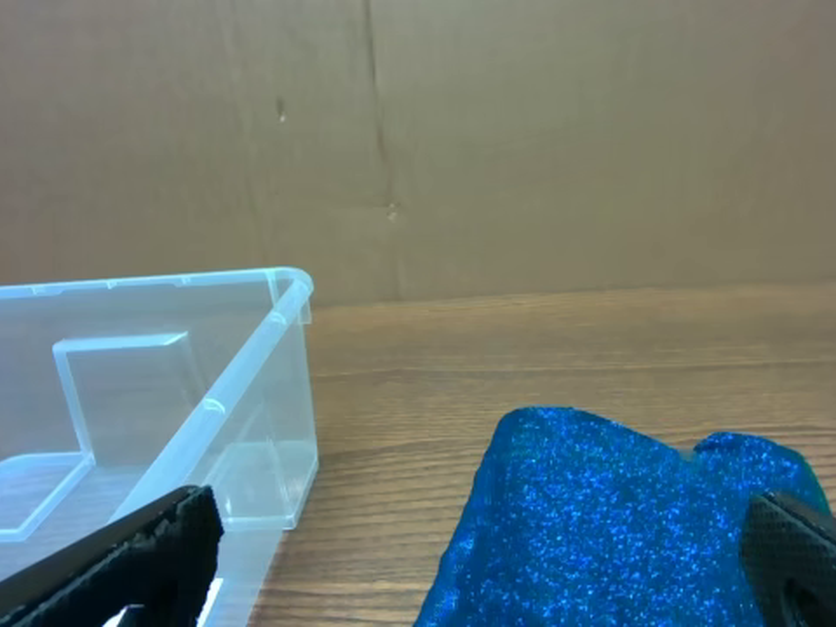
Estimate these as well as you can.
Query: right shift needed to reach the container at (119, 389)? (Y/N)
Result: N
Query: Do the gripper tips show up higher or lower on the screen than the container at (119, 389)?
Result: lower
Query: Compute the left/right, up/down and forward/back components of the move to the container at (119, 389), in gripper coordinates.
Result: 9.8 inches to the left, 5.4 inches down, 10.0 inches forward
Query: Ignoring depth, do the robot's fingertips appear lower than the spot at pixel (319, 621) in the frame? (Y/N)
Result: N
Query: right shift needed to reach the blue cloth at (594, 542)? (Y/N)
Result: Y
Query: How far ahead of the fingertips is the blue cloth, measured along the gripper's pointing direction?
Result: 5.1 inches
